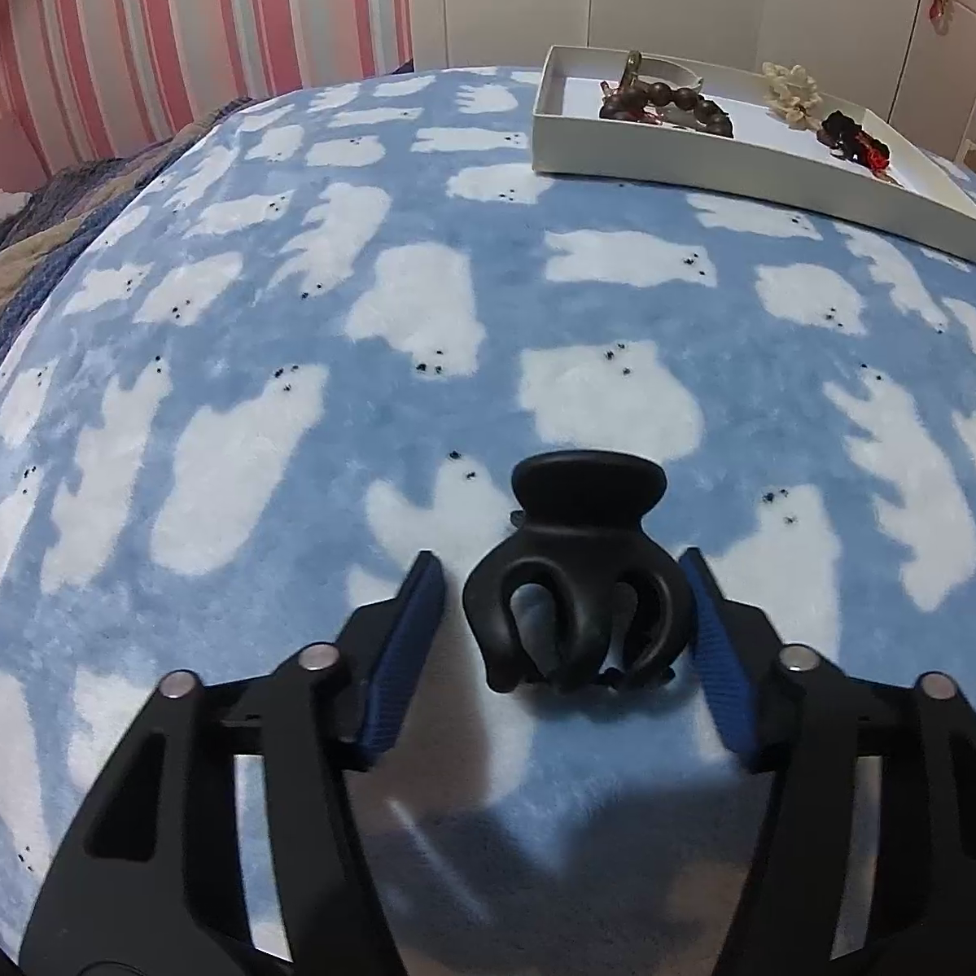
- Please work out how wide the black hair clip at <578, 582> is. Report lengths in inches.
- approximately 1.7 inches
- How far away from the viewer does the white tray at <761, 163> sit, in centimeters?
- approximately 23.3 centimeters
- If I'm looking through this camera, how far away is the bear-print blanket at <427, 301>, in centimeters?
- approximately 18.5 centimeters
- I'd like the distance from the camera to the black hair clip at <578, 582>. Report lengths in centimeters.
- approximately 9.4 centimeters
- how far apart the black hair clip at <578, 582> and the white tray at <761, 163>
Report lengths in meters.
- approximately 0.253 meters
